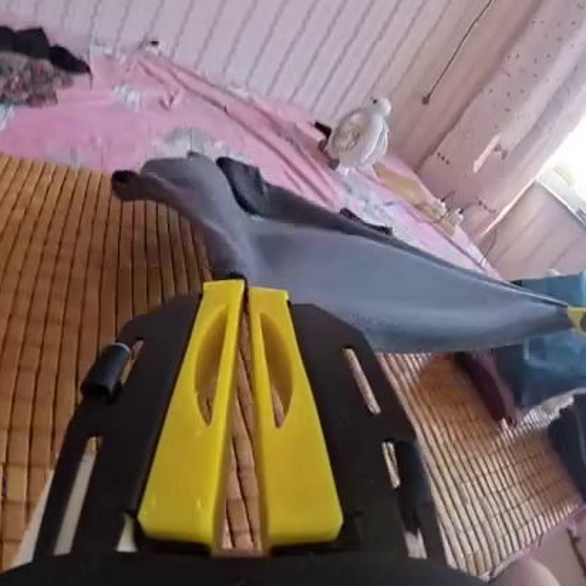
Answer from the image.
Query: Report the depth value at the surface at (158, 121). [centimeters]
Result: 116.2 cm.
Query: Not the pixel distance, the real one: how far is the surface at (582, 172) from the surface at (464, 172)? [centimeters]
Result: 74.4 cm.
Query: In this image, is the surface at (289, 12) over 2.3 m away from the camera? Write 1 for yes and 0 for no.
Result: 0
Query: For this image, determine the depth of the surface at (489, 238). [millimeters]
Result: 2239 mm.
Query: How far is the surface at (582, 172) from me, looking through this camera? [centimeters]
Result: 197.2 cm.
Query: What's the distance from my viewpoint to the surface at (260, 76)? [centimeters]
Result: 194.2 cm.
